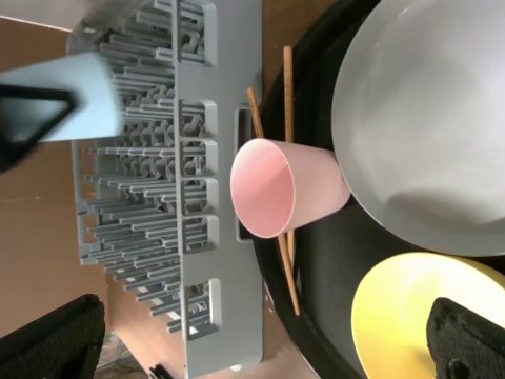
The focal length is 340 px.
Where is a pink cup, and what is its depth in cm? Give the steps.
Pixel: (275, 188)
Edge pixels: (232, 200), (335, 159)
Span in the image = √((335 - 232)² + (200 - 159)²) = 111 px
Physical span ≈ 9.1 cm
Distance = focal length · physical span / span in the image = 340 · 9.1 / 111 = 27.9 cm
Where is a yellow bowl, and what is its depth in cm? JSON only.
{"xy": [416, 278], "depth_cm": 25.2}
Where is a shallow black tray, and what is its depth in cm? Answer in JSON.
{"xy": [345, 243], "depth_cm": 31.0}
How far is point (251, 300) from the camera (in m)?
0.40
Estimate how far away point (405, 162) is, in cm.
25.9
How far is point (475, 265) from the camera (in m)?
0.19
